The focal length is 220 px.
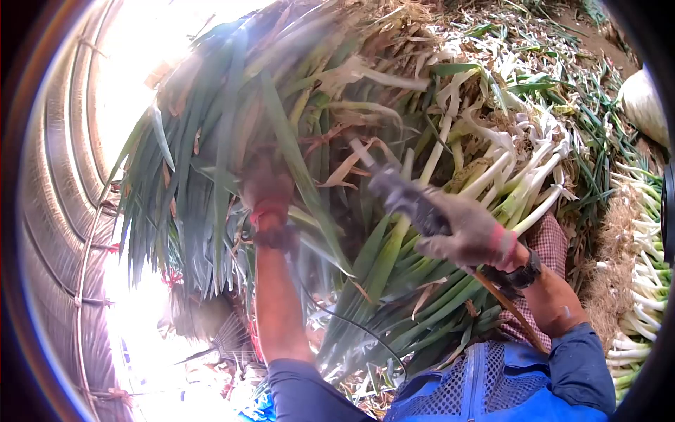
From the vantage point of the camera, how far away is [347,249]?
1.864 feet

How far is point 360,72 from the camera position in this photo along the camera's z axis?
1.263ft

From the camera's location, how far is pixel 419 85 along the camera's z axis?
51.4 cm

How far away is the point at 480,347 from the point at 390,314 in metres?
0.24

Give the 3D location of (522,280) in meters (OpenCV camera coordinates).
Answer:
(0.223, 0.086, 0.206)

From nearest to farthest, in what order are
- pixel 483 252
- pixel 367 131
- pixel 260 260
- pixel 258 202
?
pixel 483 252 → pixel 260 260 → pixel 258 202 → pixel 367 131

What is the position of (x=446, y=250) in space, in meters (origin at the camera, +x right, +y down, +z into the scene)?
(0.113, 0.044, 0.239)

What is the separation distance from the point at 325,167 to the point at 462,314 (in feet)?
1.37

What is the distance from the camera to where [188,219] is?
347 millimetres

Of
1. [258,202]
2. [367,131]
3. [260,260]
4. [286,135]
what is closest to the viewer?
[260,260]

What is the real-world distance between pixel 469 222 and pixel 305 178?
0.981 ft

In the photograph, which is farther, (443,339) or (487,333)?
(443,339)

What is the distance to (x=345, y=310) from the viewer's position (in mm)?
447

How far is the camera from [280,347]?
0.25 meters

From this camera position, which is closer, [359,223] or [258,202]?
[258,202]

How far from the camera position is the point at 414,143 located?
1.812ft

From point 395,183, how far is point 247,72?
0.39 metres

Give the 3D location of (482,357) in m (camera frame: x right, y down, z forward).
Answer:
(0.170, 0.186, 0.194)

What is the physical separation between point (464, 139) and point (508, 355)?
579 millimetres

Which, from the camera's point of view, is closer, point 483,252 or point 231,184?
point 483,252

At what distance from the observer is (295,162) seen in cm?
39.6

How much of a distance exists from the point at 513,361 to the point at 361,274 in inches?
13.70

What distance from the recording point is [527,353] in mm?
191
